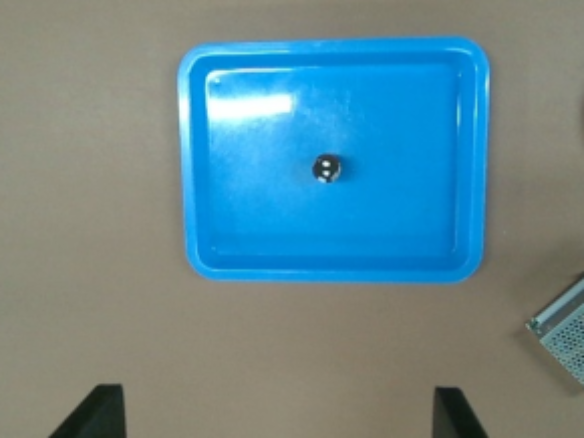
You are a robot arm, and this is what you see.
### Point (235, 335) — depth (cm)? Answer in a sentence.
The scene depth at point (235, 335) is 64.3cm.

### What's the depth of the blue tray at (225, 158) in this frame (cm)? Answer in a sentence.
From the viewpoint of this photo, the blue tray at (225, 158) is 60.9cm away.

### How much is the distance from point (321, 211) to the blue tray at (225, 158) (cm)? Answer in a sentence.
The actual distance between point (321, 211) and the blue tray at (225, 158) is close to 12.6cm.

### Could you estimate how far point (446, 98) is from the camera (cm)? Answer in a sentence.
From the lens, point (446, 98) is about 57.1cm away.

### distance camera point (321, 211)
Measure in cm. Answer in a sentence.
From the lens, point (321, 211) is about 60.7cm away.

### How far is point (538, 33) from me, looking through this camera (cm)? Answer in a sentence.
From where the picture was taken, point (538, 33) is about 54.9cm away.

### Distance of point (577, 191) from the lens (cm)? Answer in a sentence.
The estimated depth of point (577, 191) from the camera is 57.1cm.

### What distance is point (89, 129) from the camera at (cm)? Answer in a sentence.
Measured from the camera, point (89, 129) is 62.2cm away.

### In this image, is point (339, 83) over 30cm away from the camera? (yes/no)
yes

